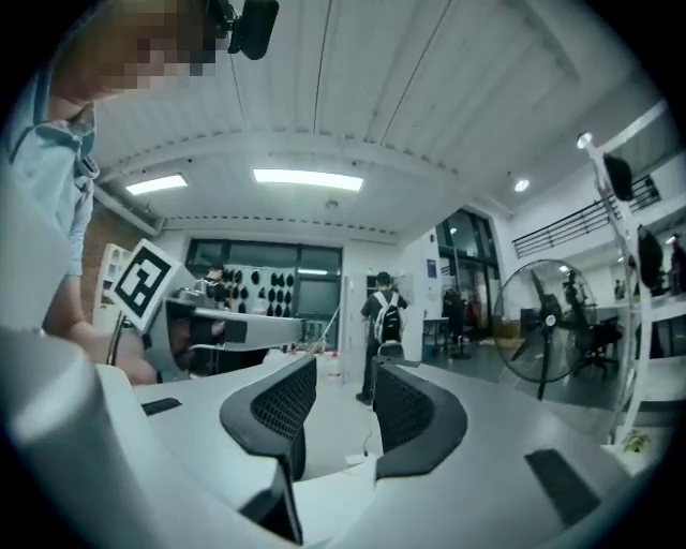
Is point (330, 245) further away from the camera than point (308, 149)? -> Yes
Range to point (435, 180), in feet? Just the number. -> 5.5
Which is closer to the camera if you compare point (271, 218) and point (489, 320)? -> point (271, 218)
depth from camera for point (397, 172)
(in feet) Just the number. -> 6.0
